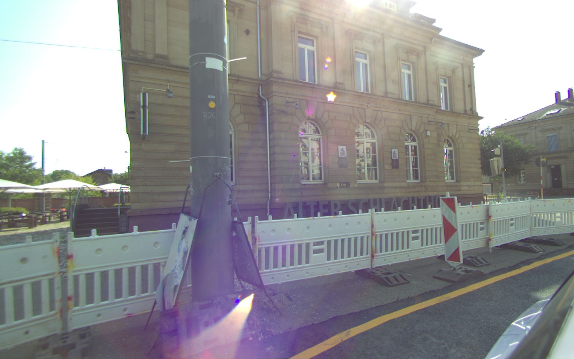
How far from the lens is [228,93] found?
134 inches

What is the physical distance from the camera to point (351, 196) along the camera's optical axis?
1387cm

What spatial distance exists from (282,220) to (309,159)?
10.4 feet

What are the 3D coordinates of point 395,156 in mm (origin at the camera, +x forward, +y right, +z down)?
(15294, 5768, -997)

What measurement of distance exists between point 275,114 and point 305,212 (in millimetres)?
4157

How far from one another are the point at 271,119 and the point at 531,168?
43.7 m

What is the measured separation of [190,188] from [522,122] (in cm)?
4743

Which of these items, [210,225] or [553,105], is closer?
[210,225]

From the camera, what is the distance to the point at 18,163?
119 feet

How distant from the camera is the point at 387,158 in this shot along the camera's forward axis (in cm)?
1508

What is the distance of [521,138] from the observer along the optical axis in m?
37.7

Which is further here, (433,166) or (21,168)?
(21,168)

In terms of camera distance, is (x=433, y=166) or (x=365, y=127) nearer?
(x=365, y=127)

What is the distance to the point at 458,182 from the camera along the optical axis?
18.5m

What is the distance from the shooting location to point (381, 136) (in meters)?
15.1

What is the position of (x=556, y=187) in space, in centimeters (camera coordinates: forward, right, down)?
(3851, 3542, 144)

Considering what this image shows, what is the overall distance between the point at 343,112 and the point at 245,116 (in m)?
4.71

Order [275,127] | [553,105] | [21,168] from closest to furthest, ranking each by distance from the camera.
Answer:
1. [275,127]
2. [21,168]
3. [553,105]

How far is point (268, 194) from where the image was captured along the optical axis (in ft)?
41.0

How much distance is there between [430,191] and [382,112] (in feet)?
17.2

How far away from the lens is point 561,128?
3725 centimetres

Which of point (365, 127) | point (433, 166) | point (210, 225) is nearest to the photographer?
point (210, 225)

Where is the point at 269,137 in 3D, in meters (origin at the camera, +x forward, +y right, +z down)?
(12.49, -0.58, -1.56)
